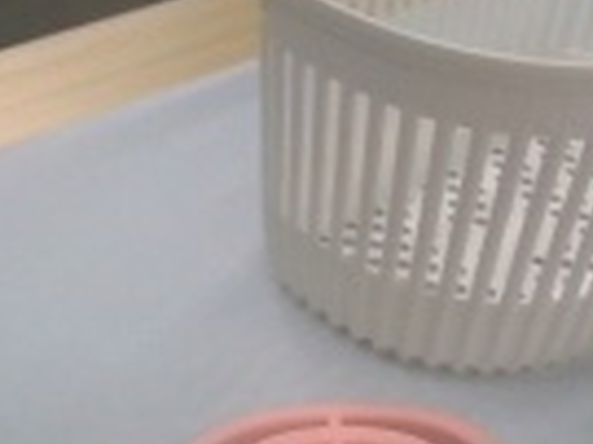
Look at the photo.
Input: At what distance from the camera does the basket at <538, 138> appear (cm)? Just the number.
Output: 21
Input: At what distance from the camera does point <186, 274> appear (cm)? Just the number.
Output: 29
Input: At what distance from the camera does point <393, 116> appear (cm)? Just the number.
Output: 22
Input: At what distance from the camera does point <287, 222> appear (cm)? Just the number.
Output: 26
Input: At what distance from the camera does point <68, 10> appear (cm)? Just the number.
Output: 163
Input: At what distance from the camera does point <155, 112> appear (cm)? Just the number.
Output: 36
